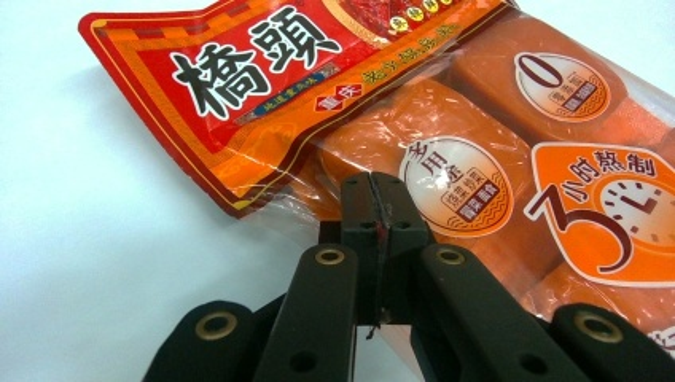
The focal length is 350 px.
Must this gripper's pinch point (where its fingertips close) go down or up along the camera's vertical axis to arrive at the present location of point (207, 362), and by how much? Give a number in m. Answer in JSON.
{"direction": "down", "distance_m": 0.018}

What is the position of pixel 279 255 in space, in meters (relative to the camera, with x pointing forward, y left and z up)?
(0.099, 0.017, -0.018)

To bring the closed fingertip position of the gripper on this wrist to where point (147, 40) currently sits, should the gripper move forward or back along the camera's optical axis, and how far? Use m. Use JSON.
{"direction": "forward", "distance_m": 0.018}

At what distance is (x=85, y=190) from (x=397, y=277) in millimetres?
106

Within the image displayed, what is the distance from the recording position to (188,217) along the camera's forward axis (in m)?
0.11

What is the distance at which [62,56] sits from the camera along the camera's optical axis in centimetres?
14.1

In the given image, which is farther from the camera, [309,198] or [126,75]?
[126,75]

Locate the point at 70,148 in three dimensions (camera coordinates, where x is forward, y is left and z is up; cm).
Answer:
(12.1, 9.4, 1.5)

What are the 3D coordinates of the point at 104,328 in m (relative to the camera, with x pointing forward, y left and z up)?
(0.095, 0.065, -0.038)

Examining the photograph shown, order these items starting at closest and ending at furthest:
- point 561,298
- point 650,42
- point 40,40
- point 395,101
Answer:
point 561,298 → point 395,101 → point 40,40 → point 650,42

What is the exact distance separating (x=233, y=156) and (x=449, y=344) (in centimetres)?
7.7

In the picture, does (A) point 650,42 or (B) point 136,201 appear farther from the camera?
(A) point 650,42

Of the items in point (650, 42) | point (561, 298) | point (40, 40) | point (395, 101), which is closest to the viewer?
point (561, 298)

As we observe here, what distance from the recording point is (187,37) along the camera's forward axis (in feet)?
0.43

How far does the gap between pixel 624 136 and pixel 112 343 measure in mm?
161

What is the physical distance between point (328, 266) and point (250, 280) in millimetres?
48

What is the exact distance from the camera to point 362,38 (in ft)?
0.44

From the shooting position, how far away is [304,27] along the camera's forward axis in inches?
5.27

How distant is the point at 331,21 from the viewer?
13.8cm

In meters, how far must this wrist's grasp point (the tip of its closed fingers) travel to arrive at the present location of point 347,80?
0.05

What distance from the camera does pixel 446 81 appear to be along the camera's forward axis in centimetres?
11.9

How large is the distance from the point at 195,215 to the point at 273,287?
3.5 centimetres

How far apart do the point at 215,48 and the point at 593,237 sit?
0.14 meters

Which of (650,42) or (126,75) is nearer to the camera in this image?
(126,75)

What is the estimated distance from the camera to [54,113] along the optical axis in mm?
127

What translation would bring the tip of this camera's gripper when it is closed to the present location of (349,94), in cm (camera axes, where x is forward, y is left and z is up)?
(0.2, 0.6, 4.0)

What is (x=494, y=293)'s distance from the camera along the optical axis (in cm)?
5.8
